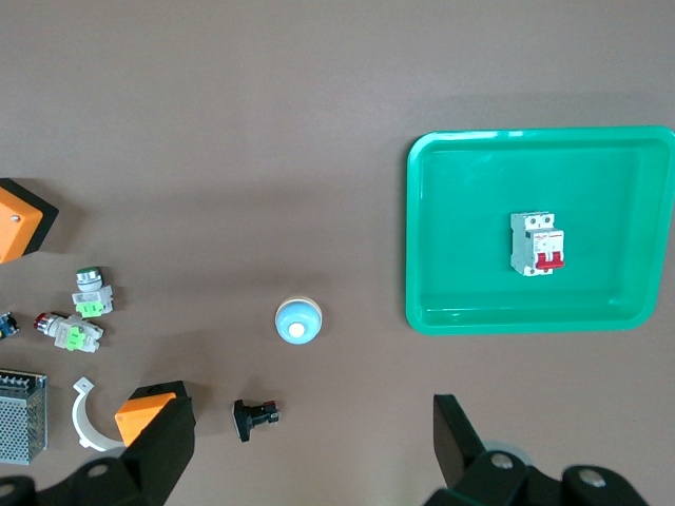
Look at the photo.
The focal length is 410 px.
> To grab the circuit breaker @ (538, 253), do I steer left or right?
For alignment with the circuit breaker @ (538, 253), the direction of travel is right.
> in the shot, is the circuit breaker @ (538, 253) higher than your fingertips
Yes.
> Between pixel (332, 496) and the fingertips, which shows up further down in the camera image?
Pixel (332, 496) is further down in the camera image.
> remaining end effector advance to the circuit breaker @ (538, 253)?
The remaining forward travel before the fingers are even with the circuit breaker @ (538, 253) is 318 millimeters.
